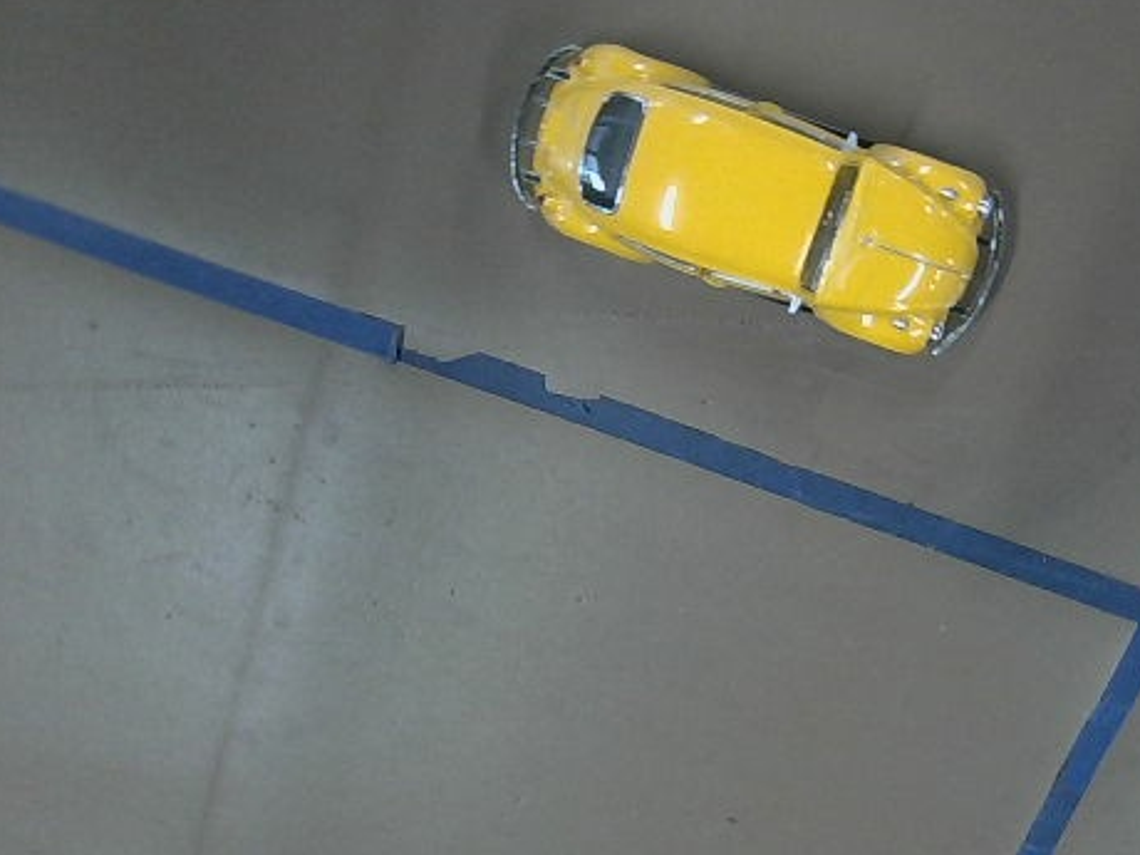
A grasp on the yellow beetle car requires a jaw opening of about 4.2 cm.
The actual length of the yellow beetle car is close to 13.3 cm.
